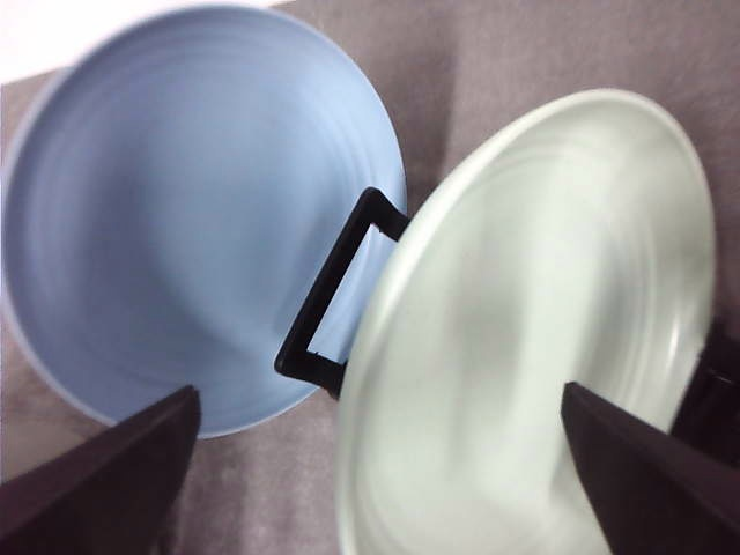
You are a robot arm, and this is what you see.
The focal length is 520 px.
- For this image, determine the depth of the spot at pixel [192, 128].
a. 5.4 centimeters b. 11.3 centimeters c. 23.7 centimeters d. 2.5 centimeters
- c
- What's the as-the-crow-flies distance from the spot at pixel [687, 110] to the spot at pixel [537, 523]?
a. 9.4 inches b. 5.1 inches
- a
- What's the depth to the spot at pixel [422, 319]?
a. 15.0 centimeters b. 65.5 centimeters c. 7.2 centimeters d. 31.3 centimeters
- a
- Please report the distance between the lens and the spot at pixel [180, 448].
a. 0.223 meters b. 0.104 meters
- b
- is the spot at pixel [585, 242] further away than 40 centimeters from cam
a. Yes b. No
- b
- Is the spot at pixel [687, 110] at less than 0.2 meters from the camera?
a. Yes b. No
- b
